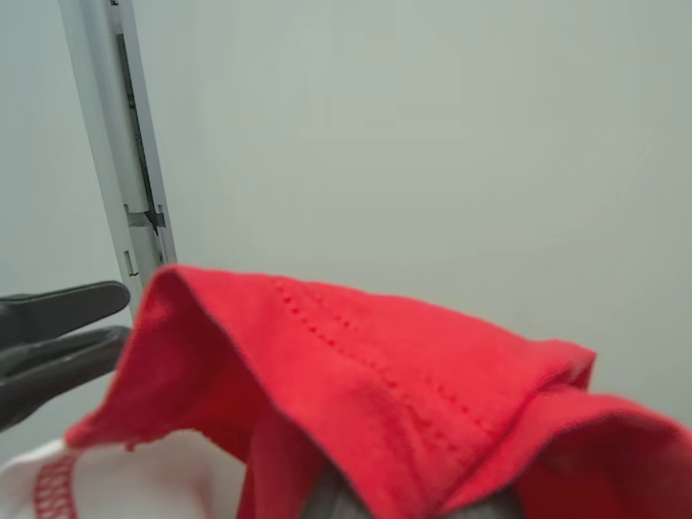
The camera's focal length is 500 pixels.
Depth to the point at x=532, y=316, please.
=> Around 0.59 m.
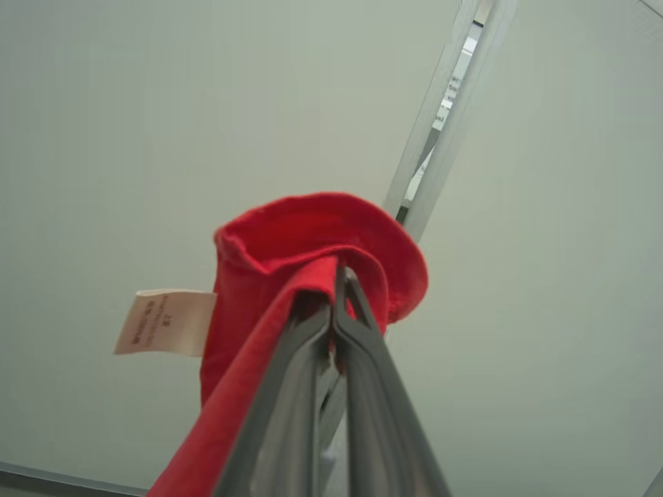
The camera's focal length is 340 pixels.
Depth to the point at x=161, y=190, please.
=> Around 0.52 m.
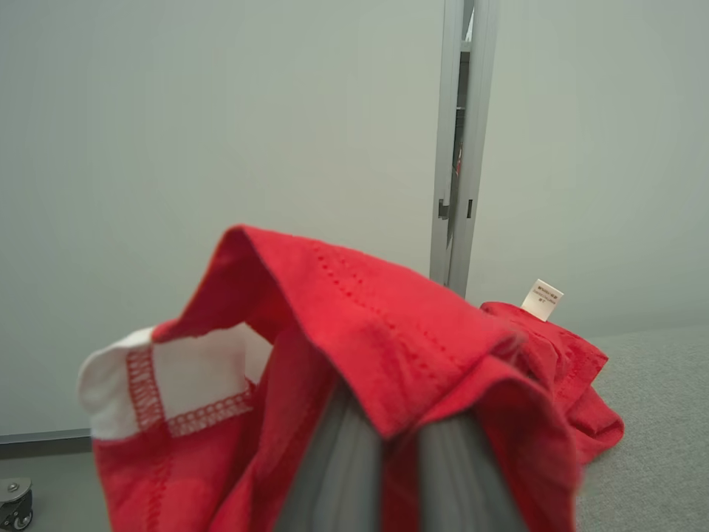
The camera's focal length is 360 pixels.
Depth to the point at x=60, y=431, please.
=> Around 0.73 m.
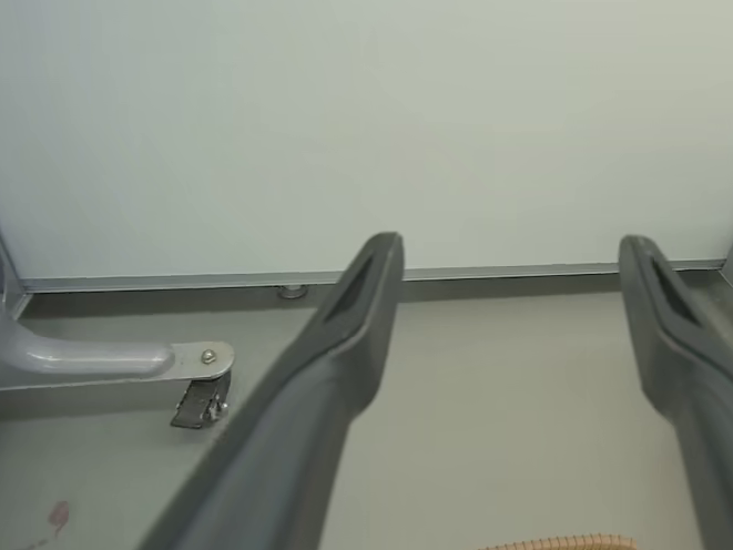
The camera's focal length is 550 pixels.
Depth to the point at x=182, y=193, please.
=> Around 0.63 m.
